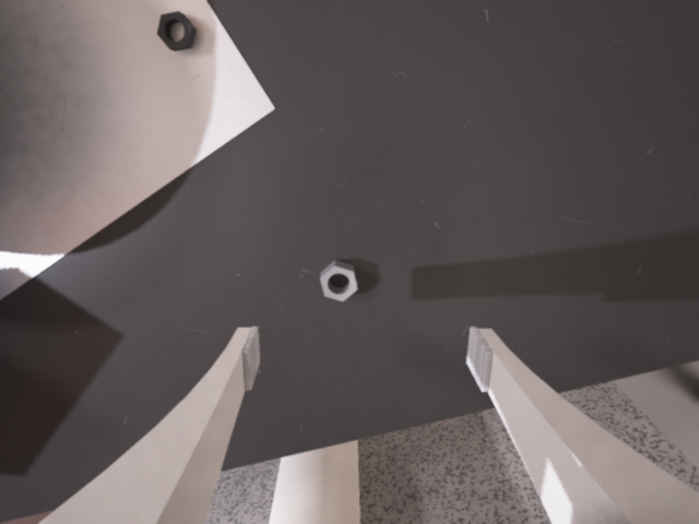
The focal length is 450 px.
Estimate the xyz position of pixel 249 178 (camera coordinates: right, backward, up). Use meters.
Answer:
(-0.046, -0.203, 0.038)

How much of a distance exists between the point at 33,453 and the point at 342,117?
0.261 m

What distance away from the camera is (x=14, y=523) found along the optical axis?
1.478m

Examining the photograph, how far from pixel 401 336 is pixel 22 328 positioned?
19.9 centimetres

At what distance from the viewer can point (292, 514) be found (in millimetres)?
408

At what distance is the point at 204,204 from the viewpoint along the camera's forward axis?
0.207 m

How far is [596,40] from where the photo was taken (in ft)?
0.613

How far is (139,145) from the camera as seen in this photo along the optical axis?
198 millimetres

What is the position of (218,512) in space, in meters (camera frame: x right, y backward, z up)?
(-0.173, -0.587, -0.332)

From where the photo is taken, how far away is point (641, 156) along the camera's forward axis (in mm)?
202

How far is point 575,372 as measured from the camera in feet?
0.779

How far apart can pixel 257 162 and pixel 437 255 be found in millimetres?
95

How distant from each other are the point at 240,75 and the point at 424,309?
0.450ft

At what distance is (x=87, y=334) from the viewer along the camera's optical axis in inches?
9.03

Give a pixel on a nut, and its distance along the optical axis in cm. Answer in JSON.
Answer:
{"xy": [339, 292], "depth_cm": 21.6}
